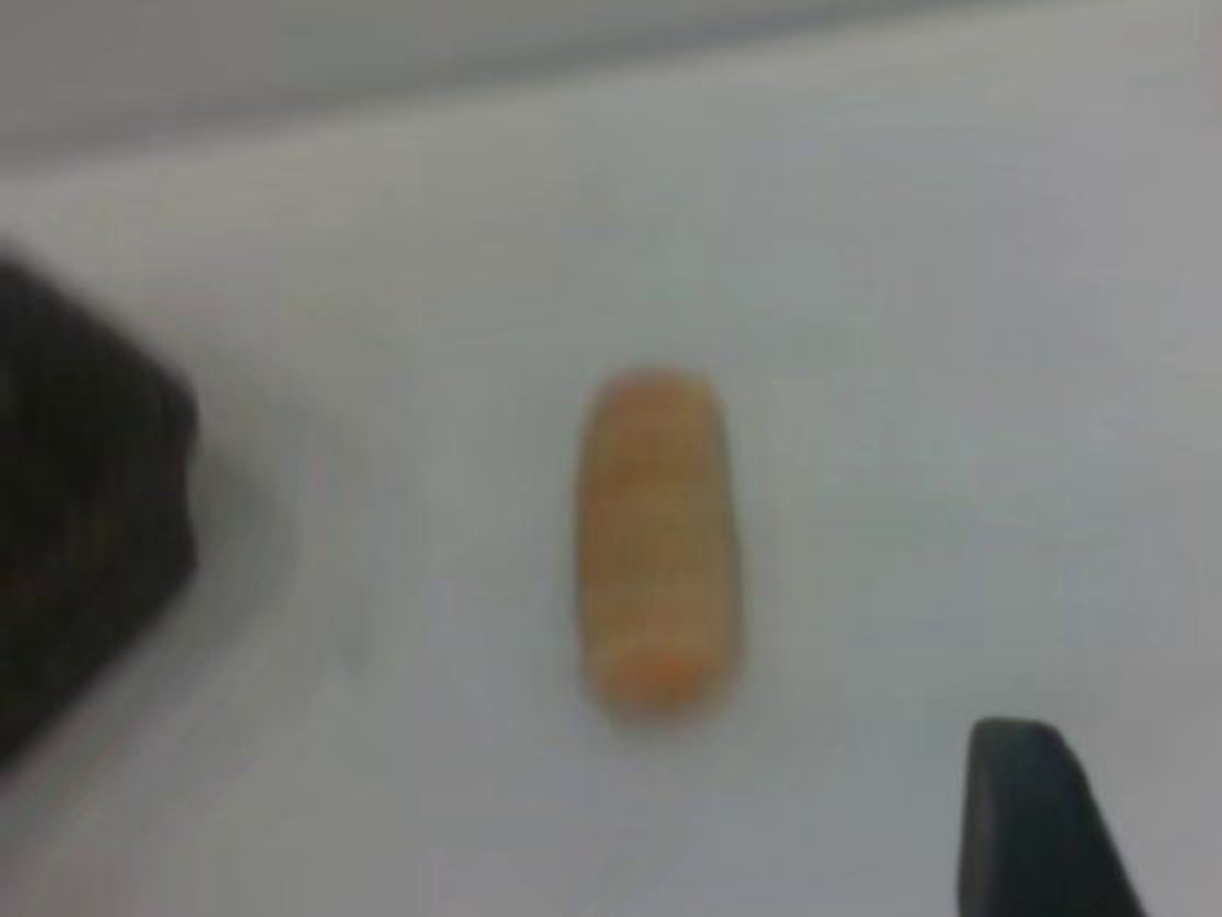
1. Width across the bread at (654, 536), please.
6.3cm
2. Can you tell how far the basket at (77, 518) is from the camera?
51.2cm
